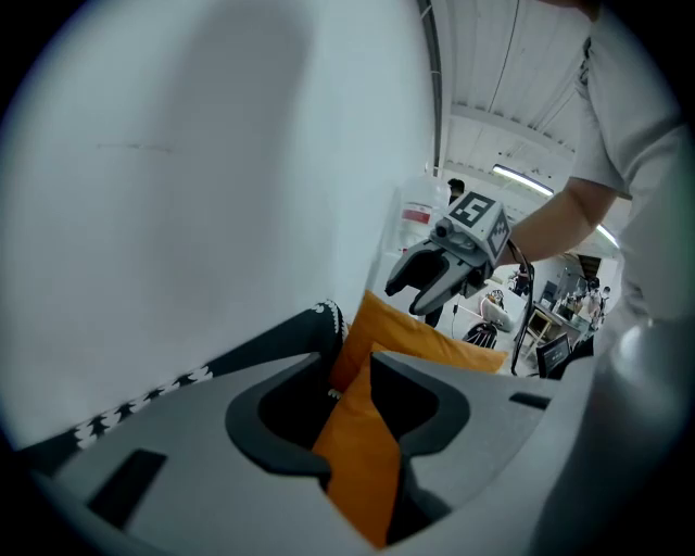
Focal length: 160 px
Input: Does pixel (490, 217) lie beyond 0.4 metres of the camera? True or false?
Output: False
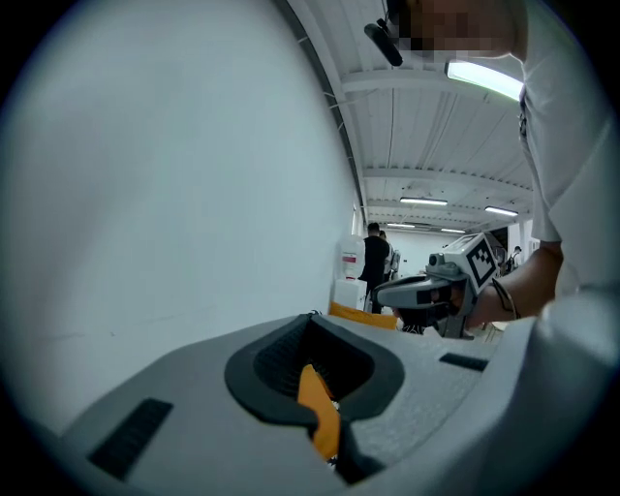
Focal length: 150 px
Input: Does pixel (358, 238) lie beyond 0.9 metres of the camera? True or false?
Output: True
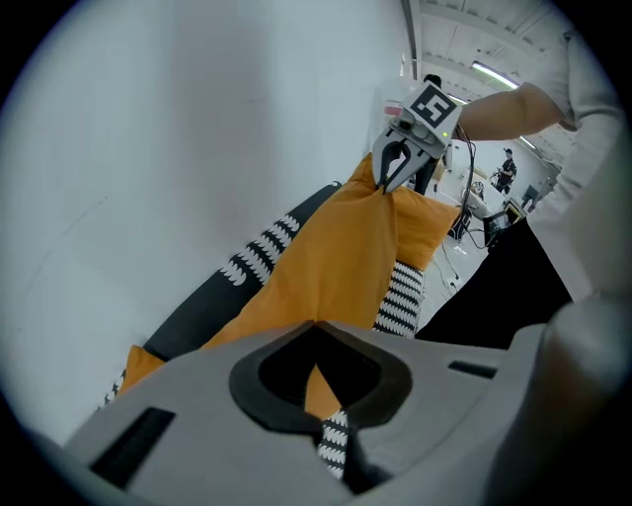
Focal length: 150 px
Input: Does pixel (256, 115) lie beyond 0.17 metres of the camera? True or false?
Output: True
